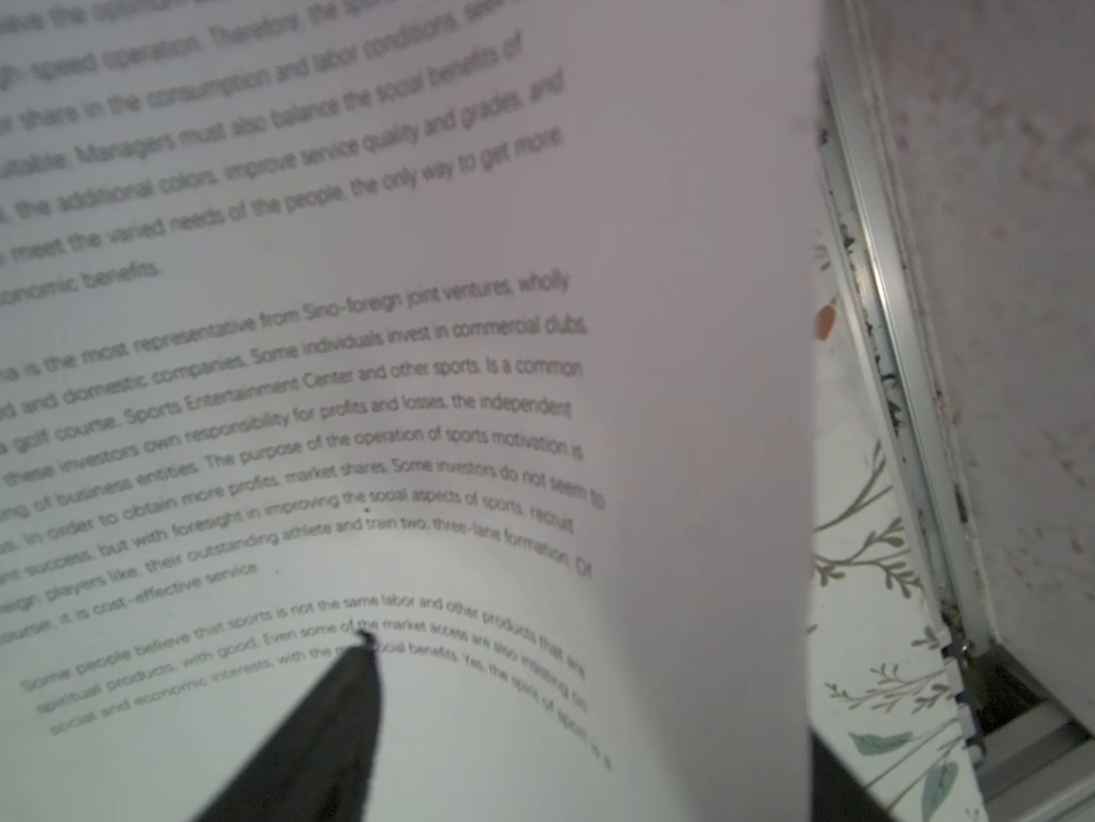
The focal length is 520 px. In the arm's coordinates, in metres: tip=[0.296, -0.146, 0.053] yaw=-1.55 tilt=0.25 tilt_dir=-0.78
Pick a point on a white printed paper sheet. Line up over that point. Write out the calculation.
White printed paper sheet: pixel (371, 331)
Where the gripper would land: (517, 567)
Error right in the picture: about -0.028 m
Error up in the picture: about 0.056 m
Picture right, in the arm's axes = (cos(yaw), sin(yaw)) = (cos(-1.55), sin(-1.55)) = (0.021, -1.000)
Picture up, in the arm's axes = (-sin(yaw), cos(yaw)) = (1.000, 0.021)
Move = error right * picture right + error up * picture up = -0.028 * (0.021, -1.000) + 0.056 * (1.000, 0.021) = (0.055, 0.029) m
Target = tip + move = (0.296, -0.146) + (0.055, 0.029) = (0.351, -0.117) m
Length of the move = sqrt(0.055^2 + 0.029^2) = 0.062 m
Lined up already (within 0.02 m)? 0.062 >= 0.02, so no
